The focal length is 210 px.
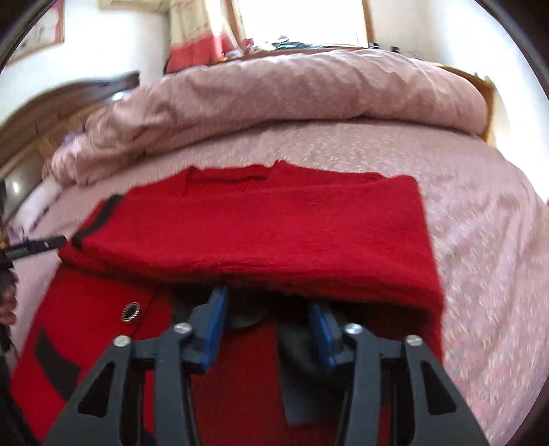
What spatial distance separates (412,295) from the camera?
8.5 centimetres

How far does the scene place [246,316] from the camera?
12.8 centimetres

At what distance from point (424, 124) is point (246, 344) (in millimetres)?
594

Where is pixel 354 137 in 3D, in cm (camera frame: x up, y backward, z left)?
(17.4, -32.5, -16.0)

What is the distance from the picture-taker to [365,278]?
94 mm

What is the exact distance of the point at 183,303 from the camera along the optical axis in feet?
0.469

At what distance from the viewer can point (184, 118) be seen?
14.51 inches

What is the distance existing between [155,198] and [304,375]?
23.3cm

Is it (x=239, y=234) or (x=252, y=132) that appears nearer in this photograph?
(x=239, y=234)

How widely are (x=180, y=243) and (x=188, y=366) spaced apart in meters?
0.109

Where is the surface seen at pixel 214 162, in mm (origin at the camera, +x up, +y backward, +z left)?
(124, -339, 87)

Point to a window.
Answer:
(302,20)

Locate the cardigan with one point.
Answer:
(274, 226)

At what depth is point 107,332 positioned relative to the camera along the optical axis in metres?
0.131

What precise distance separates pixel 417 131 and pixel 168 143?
0.570 m

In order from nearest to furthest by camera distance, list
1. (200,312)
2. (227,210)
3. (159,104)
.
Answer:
(200,312) → (227,210) → (159,104)

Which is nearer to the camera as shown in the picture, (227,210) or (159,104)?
(227,210)

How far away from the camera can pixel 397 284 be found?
8.8cm

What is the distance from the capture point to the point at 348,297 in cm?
9.9
